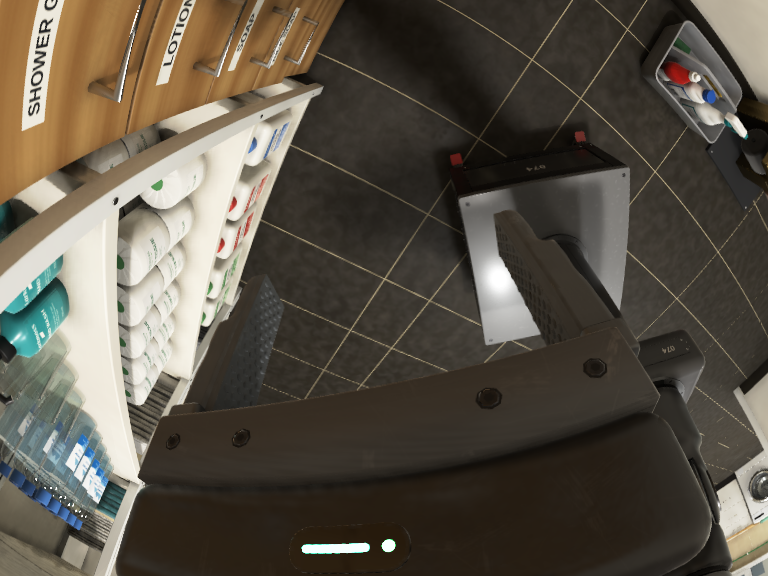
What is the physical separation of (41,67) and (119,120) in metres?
0.13

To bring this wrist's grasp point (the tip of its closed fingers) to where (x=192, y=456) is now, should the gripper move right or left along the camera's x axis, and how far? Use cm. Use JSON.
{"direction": "left", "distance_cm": 4.1}

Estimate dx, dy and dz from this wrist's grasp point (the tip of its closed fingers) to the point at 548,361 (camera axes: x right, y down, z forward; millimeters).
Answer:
(32, 25, -92)

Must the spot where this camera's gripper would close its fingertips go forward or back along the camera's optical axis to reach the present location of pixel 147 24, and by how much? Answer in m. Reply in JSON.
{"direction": "forward", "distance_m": 0.051}

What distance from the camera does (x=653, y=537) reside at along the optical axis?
31 millimetres

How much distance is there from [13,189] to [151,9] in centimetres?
18.2

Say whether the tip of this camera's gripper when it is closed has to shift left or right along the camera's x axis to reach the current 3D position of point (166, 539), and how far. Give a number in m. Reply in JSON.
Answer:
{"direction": "left", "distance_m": 0.040}

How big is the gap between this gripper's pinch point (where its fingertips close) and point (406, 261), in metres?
1.14

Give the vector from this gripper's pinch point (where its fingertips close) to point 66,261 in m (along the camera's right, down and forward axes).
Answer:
(-0.338, -0.017, 0.129)

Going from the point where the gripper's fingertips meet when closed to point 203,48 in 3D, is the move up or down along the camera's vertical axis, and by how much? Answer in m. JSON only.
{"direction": "up", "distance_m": 0.264}

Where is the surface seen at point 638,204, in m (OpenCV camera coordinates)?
(0.925, -0.304, 1.073)

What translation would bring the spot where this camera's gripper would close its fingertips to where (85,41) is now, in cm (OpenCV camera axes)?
(-21.0, -16.3, -0.3)

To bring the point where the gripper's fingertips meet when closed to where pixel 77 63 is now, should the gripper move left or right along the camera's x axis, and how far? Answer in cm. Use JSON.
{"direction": "left", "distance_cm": 21.8}

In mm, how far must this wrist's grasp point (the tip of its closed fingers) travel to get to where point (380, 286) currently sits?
1208

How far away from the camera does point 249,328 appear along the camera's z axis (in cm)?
13.0

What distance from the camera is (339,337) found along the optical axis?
1533 millimetres

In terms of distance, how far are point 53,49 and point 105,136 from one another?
0.398ft

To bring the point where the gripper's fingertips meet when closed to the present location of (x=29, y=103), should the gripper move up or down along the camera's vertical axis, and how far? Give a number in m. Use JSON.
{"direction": "up", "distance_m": 0.109}

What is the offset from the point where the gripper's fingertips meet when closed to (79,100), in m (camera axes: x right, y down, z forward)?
(-0.232, -0.133, 0.028)

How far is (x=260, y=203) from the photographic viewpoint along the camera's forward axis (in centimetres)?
105.8
